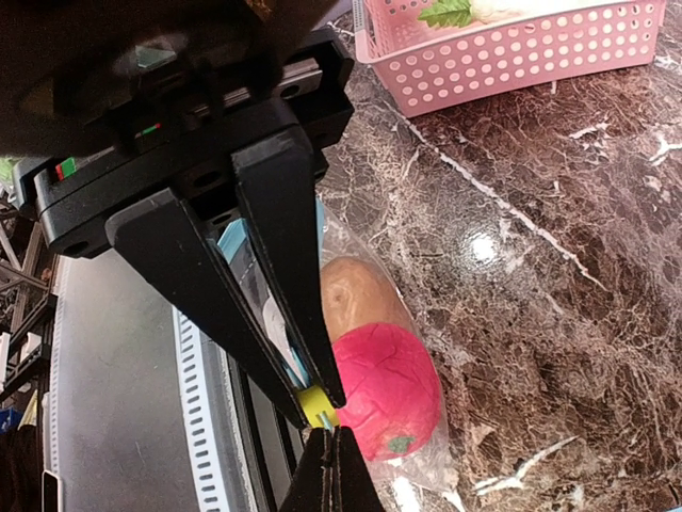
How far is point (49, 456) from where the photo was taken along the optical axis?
16.40 inches

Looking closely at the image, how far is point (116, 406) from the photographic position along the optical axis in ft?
1.219

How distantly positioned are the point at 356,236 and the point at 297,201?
0.735 ft

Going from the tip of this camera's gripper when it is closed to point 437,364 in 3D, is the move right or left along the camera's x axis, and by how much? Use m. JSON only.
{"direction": "right", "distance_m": 0.072}

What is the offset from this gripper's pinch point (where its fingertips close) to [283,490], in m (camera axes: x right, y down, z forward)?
(-0.037, 0.128, 0.148)

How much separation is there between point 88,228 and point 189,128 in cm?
3.4

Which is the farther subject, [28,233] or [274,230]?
[28,233]

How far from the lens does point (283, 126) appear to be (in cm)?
8.2

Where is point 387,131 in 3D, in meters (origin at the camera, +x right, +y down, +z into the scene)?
(0.055, -0.122, 0.342)

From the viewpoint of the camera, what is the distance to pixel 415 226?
0.934 ft

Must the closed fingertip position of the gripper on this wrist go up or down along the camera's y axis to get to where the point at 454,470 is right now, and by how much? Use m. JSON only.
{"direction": "down", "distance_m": 0.085}

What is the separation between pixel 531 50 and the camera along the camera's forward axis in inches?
9.52

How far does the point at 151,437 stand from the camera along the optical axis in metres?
0.324

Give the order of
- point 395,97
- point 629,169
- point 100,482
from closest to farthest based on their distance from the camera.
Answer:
point 629,169
point 395,97
point 100,482

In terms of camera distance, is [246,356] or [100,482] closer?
[246,356]

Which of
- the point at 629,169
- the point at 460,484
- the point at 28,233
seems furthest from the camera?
the point at 28,233

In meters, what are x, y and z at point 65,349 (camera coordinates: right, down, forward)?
(-0.451, 0.157, 0.495)

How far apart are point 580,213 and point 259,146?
0.242 m

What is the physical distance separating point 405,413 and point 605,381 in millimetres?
143

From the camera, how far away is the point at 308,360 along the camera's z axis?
0.098 metres

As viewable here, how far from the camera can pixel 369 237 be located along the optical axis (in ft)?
0.990

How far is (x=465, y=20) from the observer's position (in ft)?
1.127

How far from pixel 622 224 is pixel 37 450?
2.805ft

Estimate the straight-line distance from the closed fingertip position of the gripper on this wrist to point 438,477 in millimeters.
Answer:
155

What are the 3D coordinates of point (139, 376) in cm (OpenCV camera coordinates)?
(-22.4, 13.9, 37.1)

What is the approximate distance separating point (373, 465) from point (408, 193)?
0.214 m

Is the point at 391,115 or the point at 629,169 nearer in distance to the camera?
the point at 629,169
